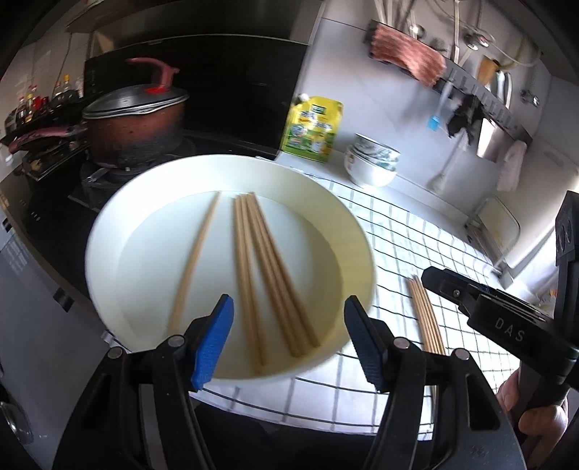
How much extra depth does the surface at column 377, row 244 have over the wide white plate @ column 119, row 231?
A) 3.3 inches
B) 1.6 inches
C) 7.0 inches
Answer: C
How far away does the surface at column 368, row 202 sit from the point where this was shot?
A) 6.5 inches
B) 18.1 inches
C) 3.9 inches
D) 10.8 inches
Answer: B
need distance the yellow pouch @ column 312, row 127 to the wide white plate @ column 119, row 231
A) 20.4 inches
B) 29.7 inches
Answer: A
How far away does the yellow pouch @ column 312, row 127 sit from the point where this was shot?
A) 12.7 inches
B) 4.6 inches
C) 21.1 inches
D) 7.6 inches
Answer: C
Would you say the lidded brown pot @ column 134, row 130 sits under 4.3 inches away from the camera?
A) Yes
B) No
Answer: B
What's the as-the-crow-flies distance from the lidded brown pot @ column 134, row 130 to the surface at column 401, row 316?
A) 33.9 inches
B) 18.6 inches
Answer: B
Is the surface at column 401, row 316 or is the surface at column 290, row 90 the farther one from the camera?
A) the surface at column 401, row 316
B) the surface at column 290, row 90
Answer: B
